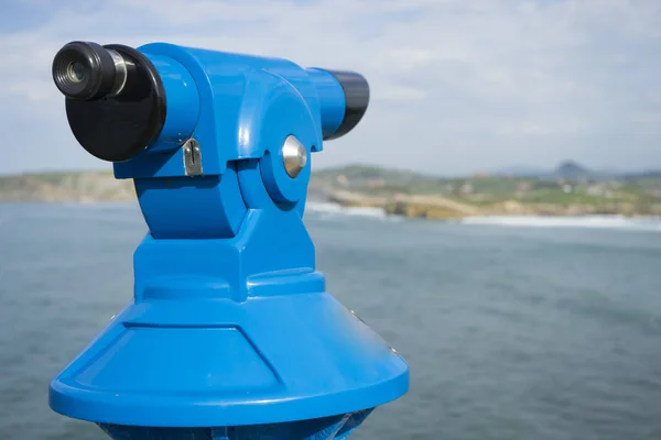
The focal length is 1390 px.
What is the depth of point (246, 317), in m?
1.123
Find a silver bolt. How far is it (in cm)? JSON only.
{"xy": [293, 156], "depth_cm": 115.7}
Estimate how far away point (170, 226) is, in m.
1.152
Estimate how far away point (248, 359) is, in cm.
110.6
